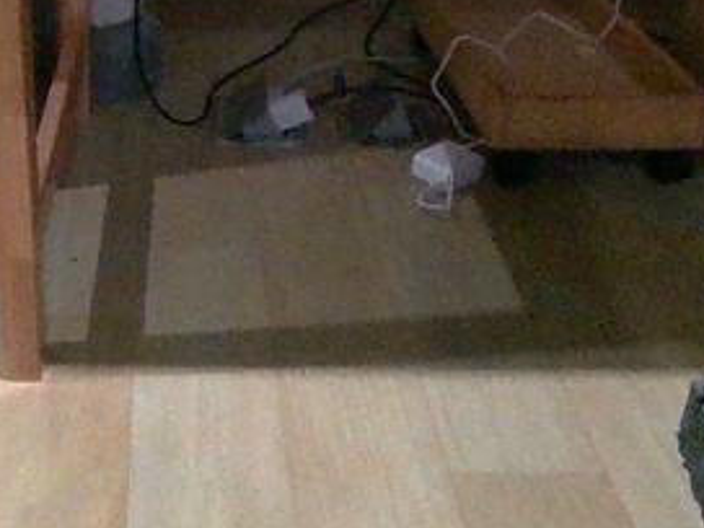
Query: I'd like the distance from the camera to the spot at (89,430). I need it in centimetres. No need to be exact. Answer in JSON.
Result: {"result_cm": 80}
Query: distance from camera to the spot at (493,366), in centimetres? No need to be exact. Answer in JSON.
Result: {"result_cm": 93}
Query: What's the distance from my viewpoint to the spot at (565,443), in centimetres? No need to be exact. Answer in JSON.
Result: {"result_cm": 85}
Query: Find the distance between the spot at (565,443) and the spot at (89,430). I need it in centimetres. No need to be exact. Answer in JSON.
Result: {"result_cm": 37}
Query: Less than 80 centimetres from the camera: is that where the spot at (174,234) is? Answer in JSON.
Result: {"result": false}
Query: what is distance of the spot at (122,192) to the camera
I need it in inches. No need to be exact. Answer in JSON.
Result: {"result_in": 42}
